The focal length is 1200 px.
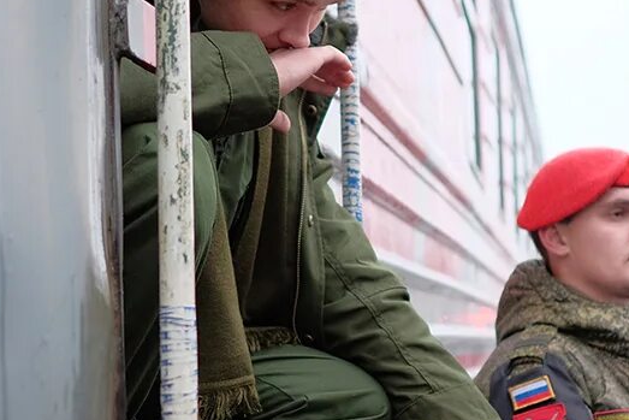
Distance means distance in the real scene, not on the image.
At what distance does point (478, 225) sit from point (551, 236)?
2.45 m

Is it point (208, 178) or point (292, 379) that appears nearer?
point (208, 178)

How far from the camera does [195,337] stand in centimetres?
98

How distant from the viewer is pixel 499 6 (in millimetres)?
6667

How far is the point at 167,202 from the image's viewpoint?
98 centimetres

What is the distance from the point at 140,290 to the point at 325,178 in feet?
1.87

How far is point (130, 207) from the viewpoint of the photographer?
1.08 meters

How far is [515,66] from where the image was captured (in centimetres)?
801

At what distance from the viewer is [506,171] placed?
7.08 m

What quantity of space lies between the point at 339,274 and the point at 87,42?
2.08 feet

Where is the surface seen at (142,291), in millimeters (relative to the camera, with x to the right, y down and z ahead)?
(-152, 73, 1088)

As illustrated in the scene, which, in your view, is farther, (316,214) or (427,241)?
(427,241)

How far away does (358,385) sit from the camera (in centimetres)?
144

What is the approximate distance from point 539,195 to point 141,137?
4.58ft

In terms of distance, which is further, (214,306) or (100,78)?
(214,306)

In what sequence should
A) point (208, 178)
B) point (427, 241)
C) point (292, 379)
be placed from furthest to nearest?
1. point (427, 241)
2. point (292, 379)
3. point (208, 178)

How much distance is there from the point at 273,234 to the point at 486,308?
392 centimetres

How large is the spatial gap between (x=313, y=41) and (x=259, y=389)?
477mm

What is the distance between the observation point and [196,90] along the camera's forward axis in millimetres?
1158

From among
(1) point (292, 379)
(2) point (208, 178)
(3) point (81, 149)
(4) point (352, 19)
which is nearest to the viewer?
(3) point (81, 149)

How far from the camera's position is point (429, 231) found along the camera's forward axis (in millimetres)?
3169

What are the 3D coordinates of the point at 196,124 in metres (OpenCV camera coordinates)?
(-0.11, -0.08, 1.16)

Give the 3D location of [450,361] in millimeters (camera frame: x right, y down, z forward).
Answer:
(171, 192, 1512)
